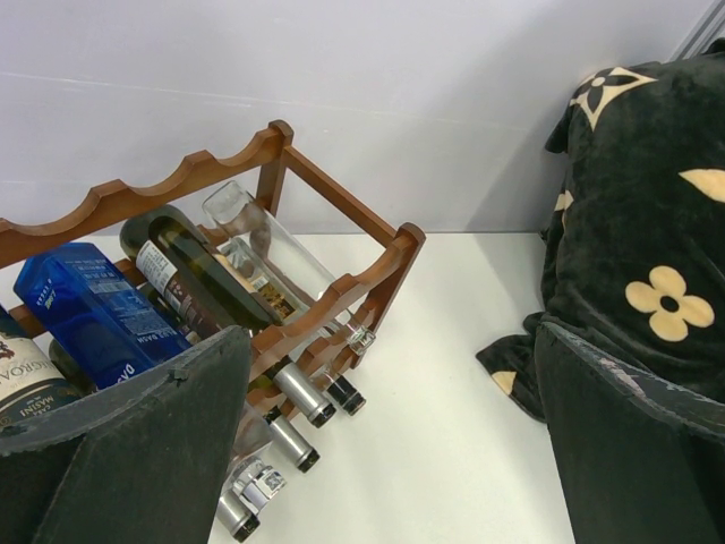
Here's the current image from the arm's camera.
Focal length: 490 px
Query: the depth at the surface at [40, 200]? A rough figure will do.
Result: approx. 27 inches
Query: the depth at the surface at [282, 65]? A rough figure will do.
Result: approx. 25 inches
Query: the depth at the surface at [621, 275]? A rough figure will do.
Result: approx. 27 inches
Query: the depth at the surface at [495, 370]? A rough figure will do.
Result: approx. 30 inches
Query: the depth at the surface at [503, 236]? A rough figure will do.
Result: approx. 40 inches
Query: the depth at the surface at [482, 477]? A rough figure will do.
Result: approx. 25 inches
